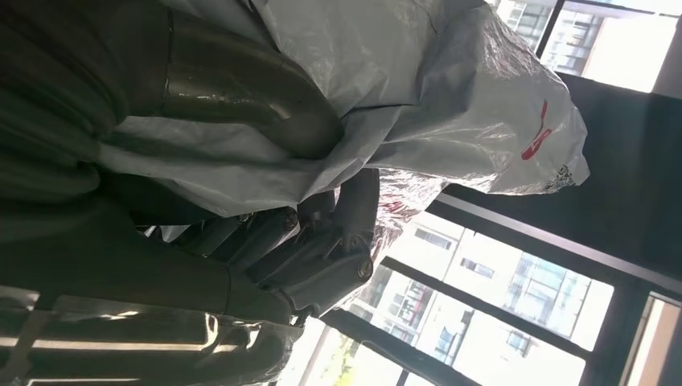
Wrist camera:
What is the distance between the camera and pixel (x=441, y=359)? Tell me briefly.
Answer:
Maybe 2.71 m.
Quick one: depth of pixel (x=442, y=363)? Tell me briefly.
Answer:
Around 2.66 m.
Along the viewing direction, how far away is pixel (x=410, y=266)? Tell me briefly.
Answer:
2.99 m from the camera.
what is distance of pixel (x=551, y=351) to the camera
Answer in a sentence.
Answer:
I'd estimate 2.55 m.
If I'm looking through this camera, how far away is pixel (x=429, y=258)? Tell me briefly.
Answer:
2.97 m or so.
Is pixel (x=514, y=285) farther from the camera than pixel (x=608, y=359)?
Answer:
Yes
